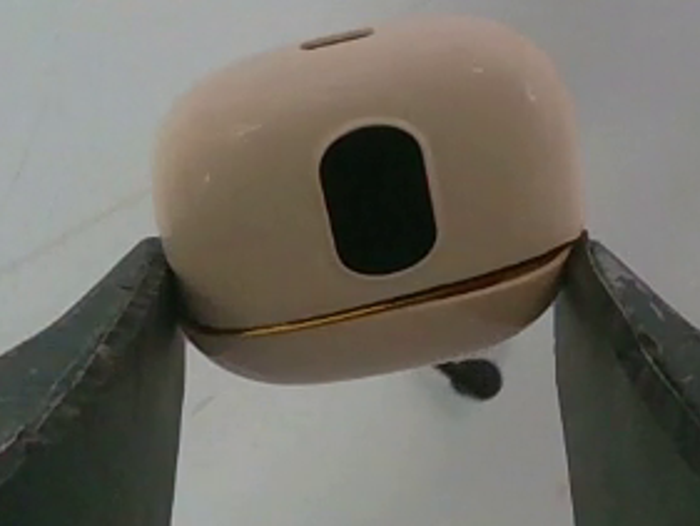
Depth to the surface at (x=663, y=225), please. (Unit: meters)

Roughly 0.439 m.

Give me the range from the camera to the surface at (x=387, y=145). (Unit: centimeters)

That's 12.2 cm.

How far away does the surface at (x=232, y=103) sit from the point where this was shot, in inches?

The camera is 4.8 in from the surface at (x=232, y=103).

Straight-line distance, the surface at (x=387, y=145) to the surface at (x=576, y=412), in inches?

I get 1.6 in.

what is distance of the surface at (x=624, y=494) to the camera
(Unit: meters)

It's roughly 0.111 m from the lens.

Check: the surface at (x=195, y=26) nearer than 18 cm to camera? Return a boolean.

false

